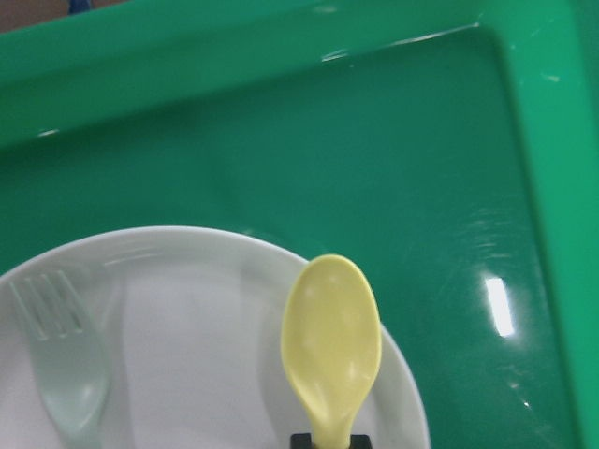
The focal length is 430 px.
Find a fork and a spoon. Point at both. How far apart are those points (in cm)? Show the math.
Fork: pixel (69, 360), depth ~ 15.9 cm
Spoon: pixel (331, 323), depth ~ 14.4 cm
Difference in the image plane ~ 9.6 cm
Depth difference = 15.9 - 14.4 = 1.5 cm
Straight-line distance = sqrt(difference in the image plane**2 + depth difference**2) = sqrt(9.6**2 + 1.5**2) = 9.7 cm
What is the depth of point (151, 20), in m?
0.137
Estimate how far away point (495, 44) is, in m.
0.171
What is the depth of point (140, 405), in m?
0.164
